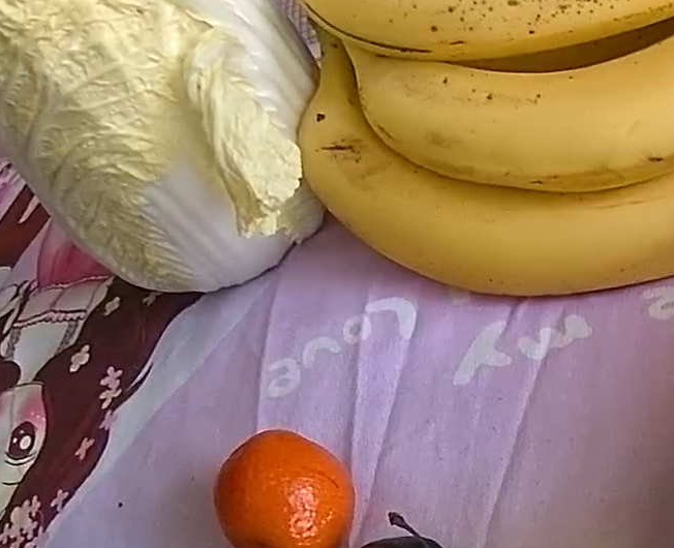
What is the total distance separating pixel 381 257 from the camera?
228 mm

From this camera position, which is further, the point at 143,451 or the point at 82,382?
the point at 82,382

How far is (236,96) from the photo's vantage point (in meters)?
0.16

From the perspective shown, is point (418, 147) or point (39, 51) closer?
point (39, 51)

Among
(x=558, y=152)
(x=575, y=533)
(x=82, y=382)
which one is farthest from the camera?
(x=82, y=382)

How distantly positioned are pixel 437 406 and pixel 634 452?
0.196ft

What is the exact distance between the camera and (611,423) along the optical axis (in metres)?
0.16

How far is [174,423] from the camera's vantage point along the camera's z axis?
225mm

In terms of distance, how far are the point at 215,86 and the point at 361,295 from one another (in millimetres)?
92

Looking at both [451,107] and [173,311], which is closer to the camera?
[451,107]

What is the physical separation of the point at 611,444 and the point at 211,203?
141 millimetres

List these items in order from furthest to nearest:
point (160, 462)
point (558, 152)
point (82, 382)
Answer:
point (82, 382) > point (160, 462) > point (558, 152)

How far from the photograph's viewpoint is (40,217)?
401mm

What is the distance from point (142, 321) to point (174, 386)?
1.93 inches

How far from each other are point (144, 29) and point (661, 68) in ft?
0.46

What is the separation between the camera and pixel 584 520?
0.14 meters

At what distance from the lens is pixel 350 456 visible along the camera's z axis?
0.18 metres

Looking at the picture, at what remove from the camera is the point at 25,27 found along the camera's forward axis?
14.7 centimetres

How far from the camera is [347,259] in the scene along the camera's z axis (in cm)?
23.5

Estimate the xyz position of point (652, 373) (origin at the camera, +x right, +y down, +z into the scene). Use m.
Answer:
(0.088, 0.024, 0.160)

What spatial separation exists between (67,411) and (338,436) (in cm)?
14.2

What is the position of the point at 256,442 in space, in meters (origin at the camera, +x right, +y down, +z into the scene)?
(-0.022, 0.044, 0.166)

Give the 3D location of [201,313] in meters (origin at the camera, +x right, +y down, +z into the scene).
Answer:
(-0.056, 0.015, 0.261)
